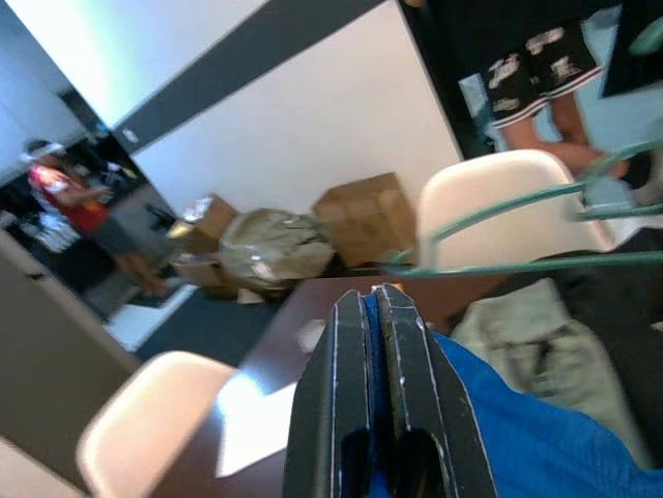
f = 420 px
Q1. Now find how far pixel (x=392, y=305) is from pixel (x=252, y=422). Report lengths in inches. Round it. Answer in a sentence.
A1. I'd say 24 in.

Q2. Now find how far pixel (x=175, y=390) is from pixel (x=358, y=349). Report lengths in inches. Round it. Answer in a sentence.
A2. I'd say 34 in.

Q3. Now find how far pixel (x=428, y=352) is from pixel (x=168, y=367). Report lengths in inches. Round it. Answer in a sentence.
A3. I'd say 34 in.

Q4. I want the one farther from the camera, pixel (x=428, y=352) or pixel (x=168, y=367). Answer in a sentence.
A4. I think pixel (x=168, y=367).

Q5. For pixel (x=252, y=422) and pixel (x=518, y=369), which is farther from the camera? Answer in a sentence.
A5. It would be pixel (x=252, y=422).

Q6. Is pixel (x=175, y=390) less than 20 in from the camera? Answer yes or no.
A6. no

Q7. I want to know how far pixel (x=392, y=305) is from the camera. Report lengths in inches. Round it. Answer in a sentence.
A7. Its depth is about 4 in.

